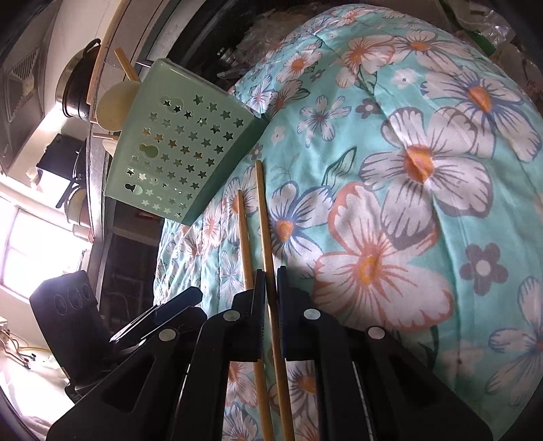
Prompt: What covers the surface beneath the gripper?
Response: The surface is covered with a light blue cloth that has a floral pattern.

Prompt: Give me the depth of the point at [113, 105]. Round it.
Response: around 14 cm

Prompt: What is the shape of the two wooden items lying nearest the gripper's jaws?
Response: They are long, thin and straight, like sticks.

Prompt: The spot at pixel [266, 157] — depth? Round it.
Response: around 18 cm

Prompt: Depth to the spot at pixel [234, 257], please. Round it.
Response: around 18 cm

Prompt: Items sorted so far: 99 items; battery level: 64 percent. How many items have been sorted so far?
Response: 99 items

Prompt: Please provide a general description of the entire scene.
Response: The photo shows a tilted view of a surface covered with a floral cloth, on which two slender wooden sticks lie between the black jaws of a gripper. A green container decorated with star-shaped cutouts stands near the top left, with wooden utensils beside it. Further items and a bright area are visible in the background on the left.

